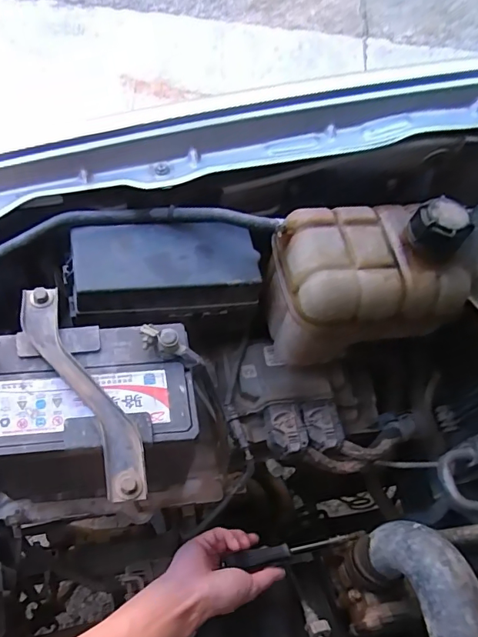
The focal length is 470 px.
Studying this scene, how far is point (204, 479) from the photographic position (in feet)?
1.939

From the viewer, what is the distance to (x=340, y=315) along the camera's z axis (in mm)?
518

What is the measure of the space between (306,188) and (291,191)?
18mm

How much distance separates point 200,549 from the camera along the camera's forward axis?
1.586 feet

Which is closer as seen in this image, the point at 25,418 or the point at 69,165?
the point at 25,418

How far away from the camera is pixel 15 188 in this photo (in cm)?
51.9

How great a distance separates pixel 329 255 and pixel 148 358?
0.218 meters

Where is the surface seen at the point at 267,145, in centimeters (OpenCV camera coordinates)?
(2.4, -17.7, 58.6)

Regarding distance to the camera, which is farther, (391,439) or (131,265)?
(391,439)

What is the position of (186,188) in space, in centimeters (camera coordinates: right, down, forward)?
(-6.3, -13.2, 56.4)

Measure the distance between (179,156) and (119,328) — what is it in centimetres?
20.9

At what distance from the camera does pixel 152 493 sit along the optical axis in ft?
1.850

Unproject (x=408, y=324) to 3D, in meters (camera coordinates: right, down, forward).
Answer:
(0.183, 0.016, 0.569)

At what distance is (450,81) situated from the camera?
62.5 centimetres

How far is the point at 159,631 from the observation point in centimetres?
35.9

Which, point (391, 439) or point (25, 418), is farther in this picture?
point (391, 439)

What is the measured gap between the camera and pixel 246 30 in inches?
102.58

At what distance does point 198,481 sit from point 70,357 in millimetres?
261

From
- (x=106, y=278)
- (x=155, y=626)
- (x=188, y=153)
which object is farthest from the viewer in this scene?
(x=188, y=153)

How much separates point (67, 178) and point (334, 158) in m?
0.295

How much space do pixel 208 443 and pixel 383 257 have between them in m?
0.300

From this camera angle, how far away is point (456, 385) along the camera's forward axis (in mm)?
719

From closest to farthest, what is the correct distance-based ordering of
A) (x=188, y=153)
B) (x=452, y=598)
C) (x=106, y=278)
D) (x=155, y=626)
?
(x=155, y=626) → (x=452, y=598) → (x=106, y=278) → (x=188, y=153)
